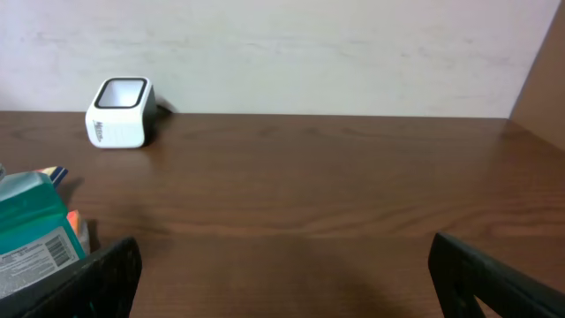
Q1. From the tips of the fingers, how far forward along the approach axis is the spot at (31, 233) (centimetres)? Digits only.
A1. 7.6

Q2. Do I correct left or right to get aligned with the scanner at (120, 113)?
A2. left

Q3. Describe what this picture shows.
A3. A gripper's two dark fingers reach in over a mostly bare brown tabletop, with a teal and white package bearing a barcode and a few other partly hidden items at the left, a small white device near the back, and a pale wall behind.

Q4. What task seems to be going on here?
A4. It may be picking up packaged items and scanning their barcodes, though nothing is being held between the gripper's fingers.

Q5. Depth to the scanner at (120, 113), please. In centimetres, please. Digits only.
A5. 43.7

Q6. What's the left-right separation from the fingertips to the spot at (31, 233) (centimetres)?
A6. left 16.4

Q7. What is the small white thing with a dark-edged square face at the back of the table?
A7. It looks like a small white device, possibly a barcode scanner.

